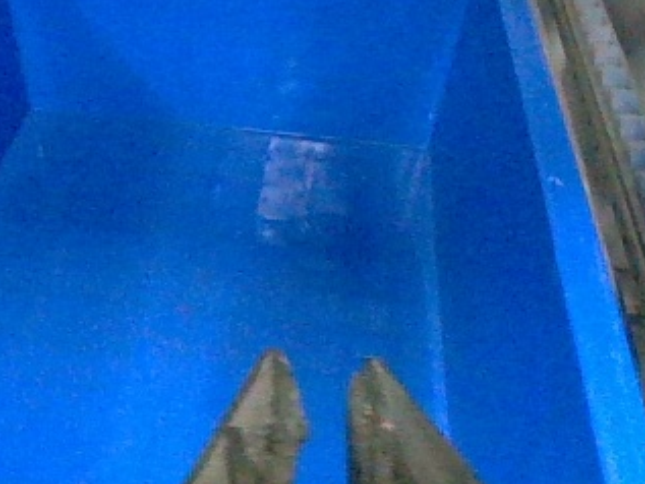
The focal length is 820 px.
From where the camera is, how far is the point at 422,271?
1.764ft

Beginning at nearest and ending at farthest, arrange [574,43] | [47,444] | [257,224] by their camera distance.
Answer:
[47,444] → [257,224] → [574,43]

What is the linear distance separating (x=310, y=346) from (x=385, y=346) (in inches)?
1.74

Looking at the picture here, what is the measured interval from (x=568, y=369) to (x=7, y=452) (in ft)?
0.90

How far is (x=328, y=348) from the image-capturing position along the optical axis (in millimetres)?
480

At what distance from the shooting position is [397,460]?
0.264ft

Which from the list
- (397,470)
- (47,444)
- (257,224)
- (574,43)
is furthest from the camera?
(574,43)

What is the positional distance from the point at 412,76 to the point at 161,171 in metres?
0.20

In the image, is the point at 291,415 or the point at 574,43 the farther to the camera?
the point at 574,43

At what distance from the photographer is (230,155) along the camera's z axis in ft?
2.00

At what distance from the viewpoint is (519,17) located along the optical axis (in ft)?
1.60

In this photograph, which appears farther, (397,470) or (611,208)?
(611,208)

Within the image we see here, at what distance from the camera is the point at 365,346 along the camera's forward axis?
0.48 metres

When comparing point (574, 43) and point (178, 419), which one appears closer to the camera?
point (178, 419)

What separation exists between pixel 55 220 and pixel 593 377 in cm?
38.3

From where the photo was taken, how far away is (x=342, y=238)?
1.822 feet

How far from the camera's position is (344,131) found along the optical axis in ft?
2.08

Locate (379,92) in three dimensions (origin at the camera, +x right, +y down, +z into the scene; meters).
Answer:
(0.042, -0.113, 0.615)

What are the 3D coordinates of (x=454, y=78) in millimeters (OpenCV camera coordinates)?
(93, -116, 581)

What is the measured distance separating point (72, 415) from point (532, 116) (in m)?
0.28

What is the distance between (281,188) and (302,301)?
111 mm

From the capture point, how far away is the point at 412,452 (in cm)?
8.1

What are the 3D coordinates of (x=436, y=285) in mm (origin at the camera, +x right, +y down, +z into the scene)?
(71, 27, 527)
